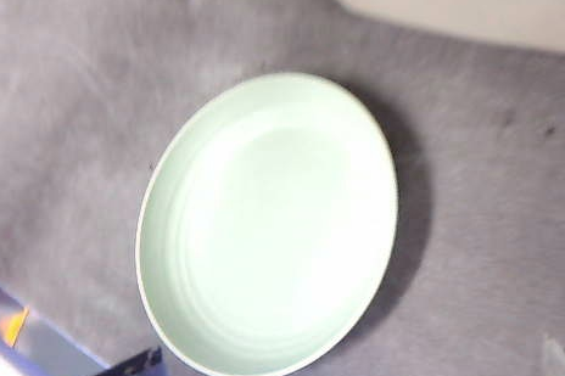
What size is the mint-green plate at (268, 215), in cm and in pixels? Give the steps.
Real span: about 19.5 cm
Edge pixels: (200, 370), (334, 84)
Span in the image = sqrt((334 - 200)^2 + (370 - 84)^2) = 316 px
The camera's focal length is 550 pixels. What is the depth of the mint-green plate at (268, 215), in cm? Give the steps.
Distance = focal length * real span / span in the image = 550 * 19.5 / 316 = 33.9 cm
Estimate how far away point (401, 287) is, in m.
0.318
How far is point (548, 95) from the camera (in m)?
0.301
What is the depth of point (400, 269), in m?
0.320
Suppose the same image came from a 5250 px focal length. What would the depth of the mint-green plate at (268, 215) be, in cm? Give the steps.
Distance = focal length * real span / span in the image = 5250 * 19.5 / 316 = 324.0 cm
